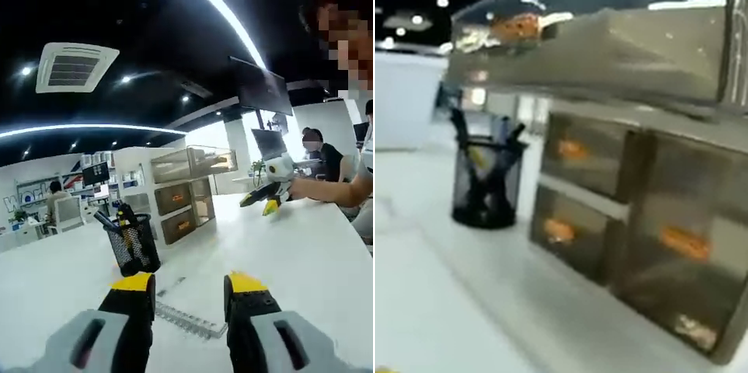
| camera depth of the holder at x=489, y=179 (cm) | 37 |
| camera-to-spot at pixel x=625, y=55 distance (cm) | 11 |
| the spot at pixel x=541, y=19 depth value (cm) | 14 |
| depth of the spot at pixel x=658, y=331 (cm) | 22 |
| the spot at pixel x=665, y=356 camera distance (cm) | 20 |
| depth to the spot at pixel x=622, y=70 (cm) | 11 |
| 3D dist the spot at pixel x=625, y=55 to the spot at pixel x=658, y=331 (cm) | 19 |
